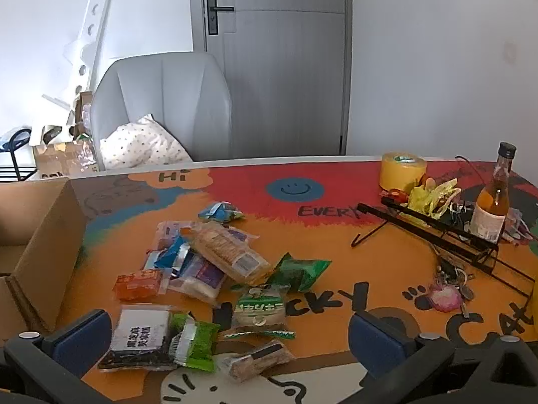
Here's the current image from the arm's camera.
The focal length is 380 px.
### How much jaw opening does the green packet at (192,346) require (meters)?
Around 0.037 meters across.

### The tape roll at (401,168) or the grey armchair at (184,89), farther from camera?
Probably the grey armchair.

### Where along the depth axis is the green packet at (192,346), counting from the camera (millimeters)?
I'd say 313 millimeters.

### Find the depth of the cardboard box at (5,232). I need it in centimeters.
47.2 centimeters.

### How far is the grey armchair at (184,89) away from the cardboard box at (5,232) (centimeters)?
~84.9 centimeters

